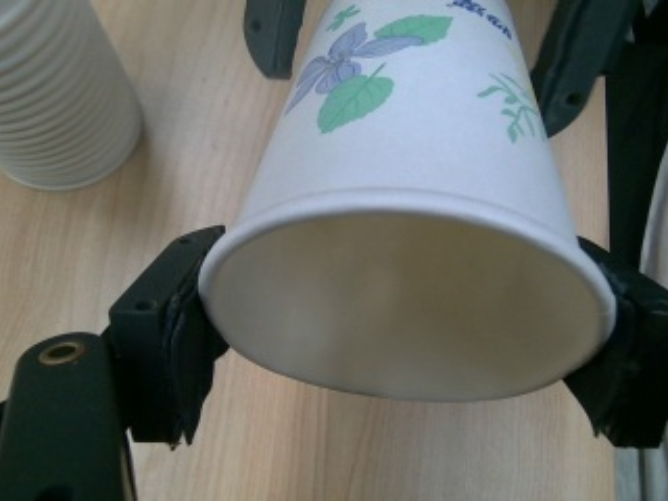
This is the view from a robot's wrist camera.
- The cup at x=410, y=209 — depth, in mm? A rough figure will do.
- 57mm
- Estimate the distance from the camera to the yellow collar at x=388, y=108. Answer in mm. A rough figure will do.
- I can't spot any yellow collar.
- Does the spot at pixel x=109, y=278 lie beyond 500mm of the camera? Return a boolean.
- false
- In this photo, does the spot at pixel x=339, y=180 lie less than 30mm from the point the shot was taken from? Return a boolean.
- false
